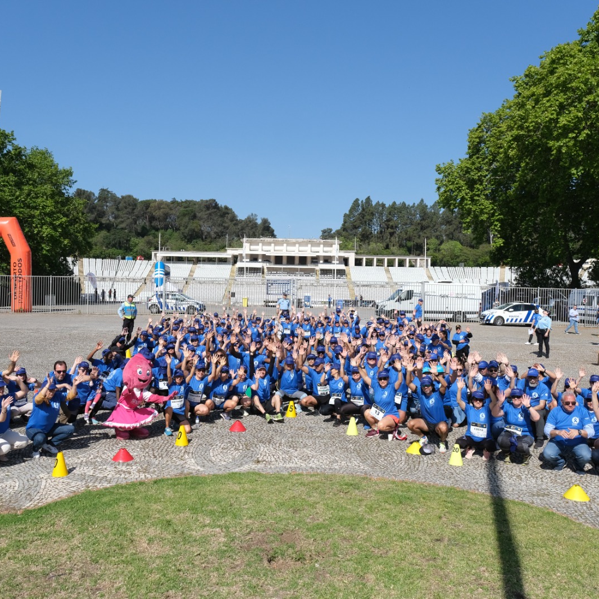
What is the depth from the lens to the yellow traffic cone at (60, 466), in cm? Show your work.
Edge pixels: (62, 452), (55, 477)
True size parallel to the image plane ≈ 31.6 cm
Size in pixels = √((62 - 55)² + (477 - 452)²) = 26 px
Focal length ≈ 620 px
Depth = focal length × true size / size in pixels = 620 × 31.6 / 26 = 753.5 cm
